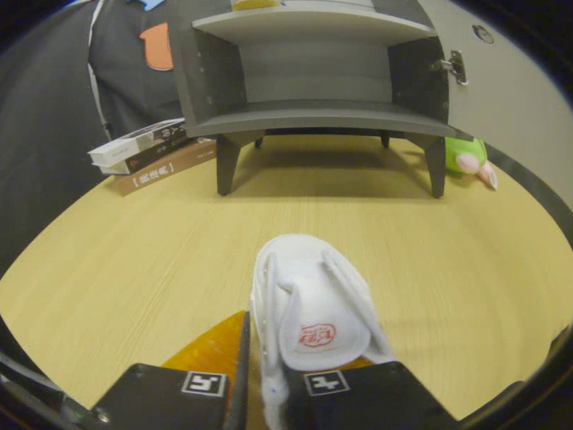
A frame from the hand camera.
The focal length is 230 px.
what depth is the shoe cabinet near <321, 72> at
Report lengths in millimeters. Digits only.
345
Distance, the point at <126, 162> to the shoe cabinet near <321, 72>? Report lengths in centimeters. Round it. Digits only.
39
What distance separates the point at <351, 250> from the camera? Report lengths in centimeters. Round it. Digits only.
19
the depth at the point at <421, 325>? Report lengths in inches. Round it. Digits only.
5
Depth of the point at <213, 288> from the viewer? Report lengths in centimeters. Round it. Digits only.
16
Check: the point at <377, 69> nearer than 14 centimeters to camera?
No
